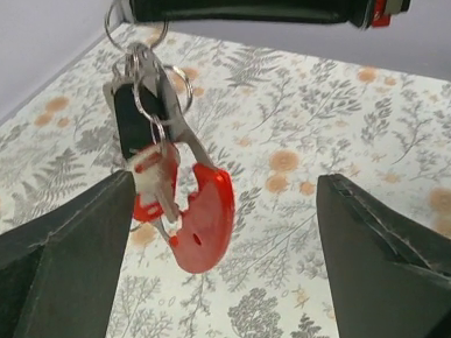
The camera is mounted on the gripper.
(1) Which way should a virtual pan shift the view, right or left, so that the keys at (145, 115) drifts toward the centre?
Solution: left
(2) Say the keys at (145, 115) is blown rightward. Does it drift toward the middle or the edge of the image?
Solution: the middle
